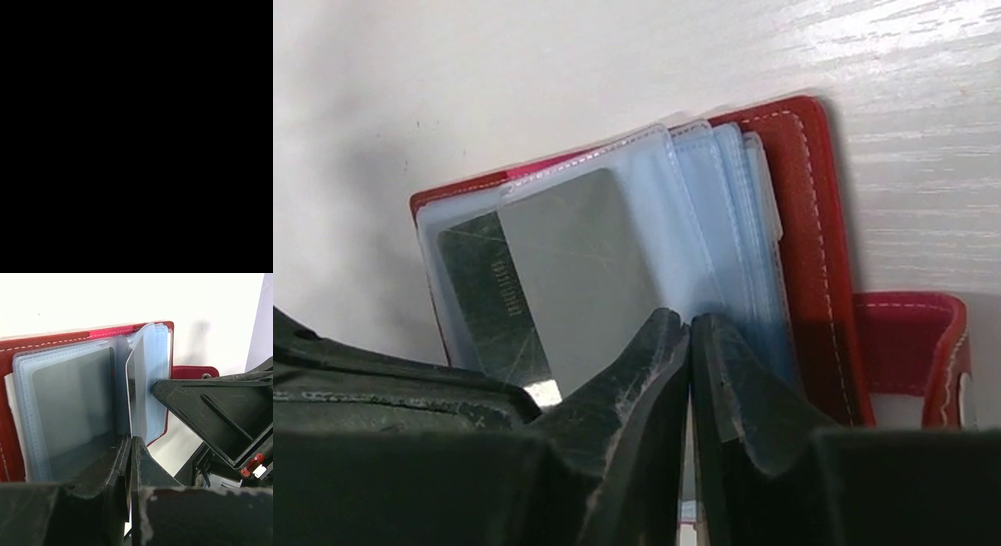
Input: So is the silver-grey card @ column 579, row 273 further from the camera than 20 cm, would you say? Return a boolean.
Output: False
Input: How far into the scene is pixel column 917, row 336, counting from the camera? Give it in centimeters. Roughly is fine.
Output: 12
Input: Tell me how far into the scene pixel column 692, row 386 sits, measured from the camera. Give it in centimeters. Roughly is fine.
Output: 12
